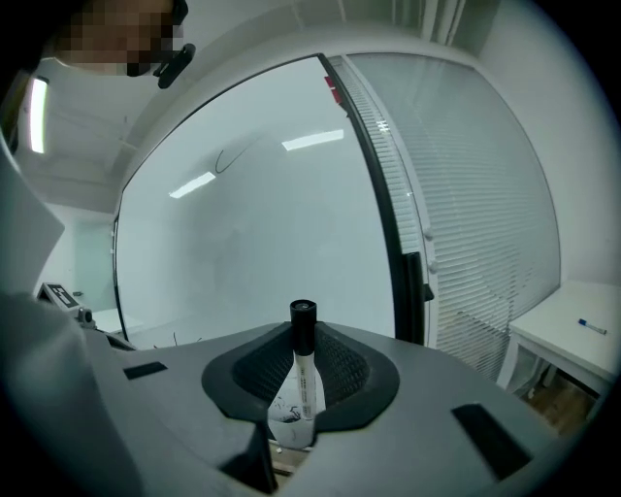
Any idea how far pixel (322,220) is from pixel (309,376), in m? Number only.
0.17
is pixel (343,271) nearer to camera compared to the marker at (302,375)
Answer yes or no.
No
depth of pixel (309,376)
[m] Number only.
0.10
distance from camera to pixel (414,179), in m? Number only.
0.41
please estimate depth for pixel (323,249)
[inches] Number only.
7
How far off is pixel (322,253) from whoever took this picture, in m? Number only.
0.19
